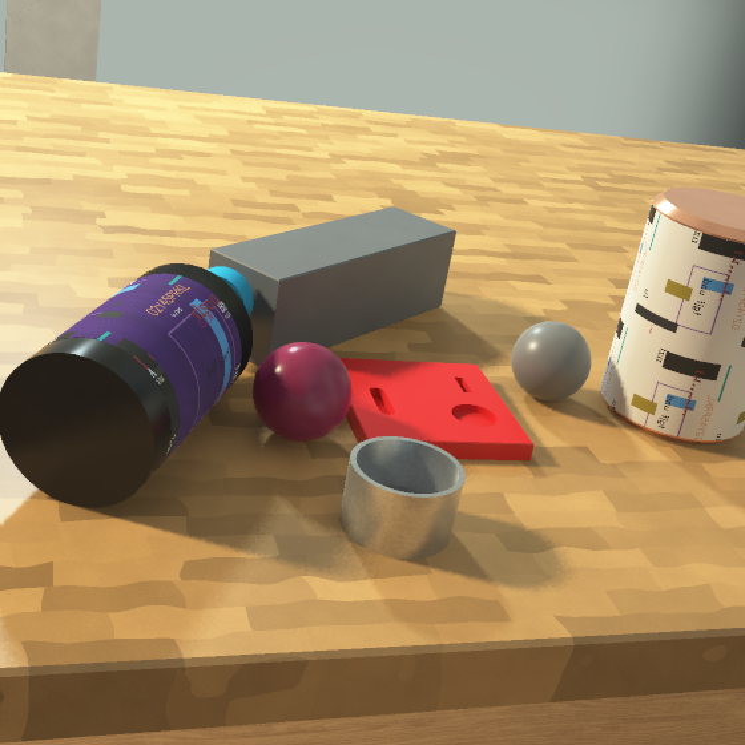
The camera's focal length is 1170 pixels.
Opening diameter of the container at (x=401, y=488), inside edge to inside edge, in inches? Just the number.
1.6
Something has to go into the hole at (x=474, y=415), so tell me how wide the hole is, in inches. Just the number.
0.8
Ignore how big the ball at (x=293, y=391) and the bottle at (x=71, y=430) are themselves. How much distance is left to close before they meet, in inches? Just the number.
0.3
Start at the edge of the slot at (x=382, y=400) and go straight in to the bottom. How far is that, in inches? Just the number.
0.2
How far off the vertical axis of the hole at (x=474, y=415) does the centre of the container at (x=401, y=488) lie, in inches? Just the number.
3.9
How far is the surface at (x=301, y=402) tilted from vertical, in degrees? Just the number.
14
